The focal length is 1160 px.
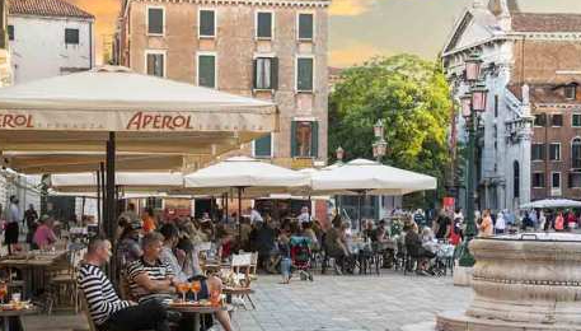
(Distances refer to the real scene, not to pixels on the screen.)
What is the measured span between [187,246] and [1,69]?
37519 mm

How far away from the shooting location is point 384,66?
6770cm

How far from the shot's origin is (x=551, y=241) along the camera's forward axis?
11243mm

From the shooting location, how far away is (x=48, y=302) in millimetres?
14858

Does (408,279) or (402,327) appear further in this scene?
(408,279)

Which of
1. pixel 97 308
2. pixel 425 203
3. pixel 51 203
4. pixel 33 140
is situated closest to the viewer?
pixel 97 308

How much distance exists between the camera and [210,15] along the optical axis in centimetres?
5430

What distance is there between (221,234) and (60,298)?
896 cm

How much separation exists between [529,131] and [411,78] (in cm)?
1590

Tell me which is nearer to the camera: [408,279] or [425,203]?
[408,279]

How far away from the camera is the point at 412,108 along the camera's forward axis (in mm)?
66532

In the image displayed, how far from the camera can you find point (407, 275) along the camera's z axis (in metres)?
23.7

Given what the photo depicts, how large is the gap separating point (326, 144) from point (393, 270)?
96.2 ft

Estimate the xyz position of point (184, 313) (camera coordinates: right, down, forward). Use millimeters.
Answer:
(-934, 1311, 10277)

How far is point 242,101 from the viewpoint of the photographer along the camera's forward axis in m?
10.6

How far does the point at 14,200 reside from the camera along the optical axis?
28.7 meters

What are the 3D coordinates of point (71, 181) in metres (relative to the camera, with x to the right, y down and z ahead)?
(-4.42, 0.32, 23.48)

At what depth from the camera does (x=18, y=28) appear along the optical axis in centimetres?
6507

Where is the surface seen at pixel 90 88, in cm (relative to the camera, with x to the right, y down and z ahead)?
(-183, -70, 1065)

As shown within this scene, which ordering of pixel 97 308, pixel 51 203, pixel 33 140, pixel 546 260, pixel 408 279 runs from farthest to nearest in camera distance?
pixel 51 203, pixel 408 279, pixel 33 140, pixel 546 260, pixel 97 308

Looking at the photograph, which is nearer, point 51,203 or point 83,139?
point 83,139

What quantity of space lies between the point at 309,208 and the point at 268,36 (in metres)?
14.0

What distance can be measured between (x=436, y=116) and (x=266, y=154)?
662 inches
